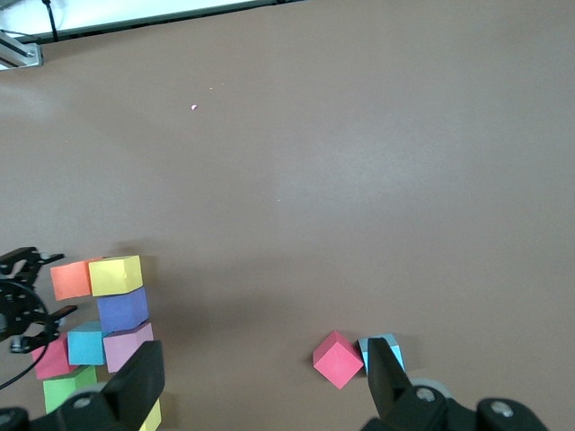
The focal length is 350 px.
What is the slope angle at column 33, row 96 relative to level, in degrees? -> 0 deg
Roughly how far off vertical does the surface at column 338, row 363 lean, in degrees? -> 88 deg
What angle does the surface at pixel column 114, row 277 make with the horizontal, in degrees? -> 4 deg
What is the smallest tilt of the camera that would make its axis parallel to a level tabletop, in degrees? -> 86 deg
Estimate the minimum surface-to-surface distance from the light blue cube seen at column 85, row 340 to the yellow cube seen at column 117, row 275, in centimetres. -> 6cm
